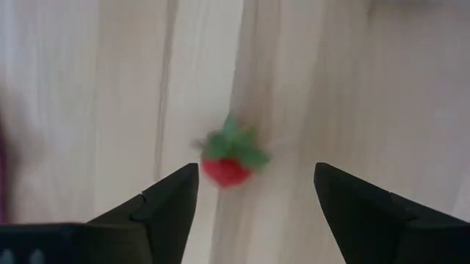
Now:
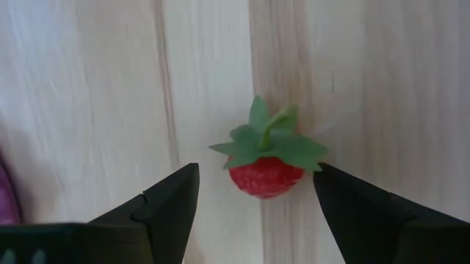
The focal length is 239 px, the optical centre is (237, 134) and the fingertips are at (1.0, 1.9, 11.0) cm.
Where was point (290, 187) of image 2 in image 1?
[242, 181]
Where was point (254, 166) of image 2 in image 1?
[220, 162]
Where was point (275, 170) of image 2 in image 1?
[234, 168]
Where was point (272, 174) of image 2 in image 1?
[232, 170]
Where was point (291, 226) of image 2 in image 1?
[239, 211]
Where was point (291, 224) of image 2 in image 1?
[239, 209]
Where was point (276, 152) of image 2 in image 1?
[237, 155]
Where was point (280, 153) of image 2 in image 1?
[240, 156]
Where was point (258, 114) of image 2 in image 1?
[229, 127]
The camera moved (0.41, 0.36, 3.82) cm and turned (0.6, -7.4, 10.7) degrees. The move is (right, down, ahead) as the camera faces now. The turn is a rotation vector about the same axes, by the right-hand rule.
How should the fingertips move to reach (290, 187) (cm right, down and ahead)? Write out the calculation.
In image 1: (242, 181)
Lens distortion: small
Without the rotation = (242, 181) rotated by (-0.6, 7.4, -10.7) degrees = (282, 180)
Shift in x = 282 − 290 = -8 px, too small to triangulate
Estimated depth ≈ 10.7 cm
Right of the camera = (x − centre x) × depth ÷ focal length = (290 − 237) × 10.7 ÷ 239 = 2.4 cm
Down from the camera = (y − centre y) × depth ÷ focal length = (187 − 134) × 10.7 ÷ 239 = 2.4 cm
Offset = (right, down, depth) − fingertips = (2.4, 2.4, 10.7) − (1.0, 1.9, 11.0) = (1.4, 0.5, -0.3) cm
Would closing now pinch that exact spot? yes
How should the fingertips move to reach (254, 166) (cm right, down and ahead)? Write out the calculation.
In image 1: (220, 162)
Lens distortion: small
Without the rotation = (220, 162) rotated by (-0.6, 7.4, -10.7) degrees = (256, 164)
Shift in x = 256 − 254 = 2 px, too small to triangulate
Estimated depth ≈ 10.3 cm
Right of the camera = (x − centre x) × depth ÷ focal length = (254 − 237) × 10.3 ÷ 239 = 0.7 cm
Down from the camera = (y − centre y) × depth ÷ focal length = (166 − 134) × 10.3 ÷ 239 = 1.4 cm
Offset = (right, down, depth) − fingertips = (0.7, 1.4, 10.3) − (1.0, 1.9, 11.0) = (-0.3, -0.5, -0.7) cm
Would closing now pinch that exact spot? yes
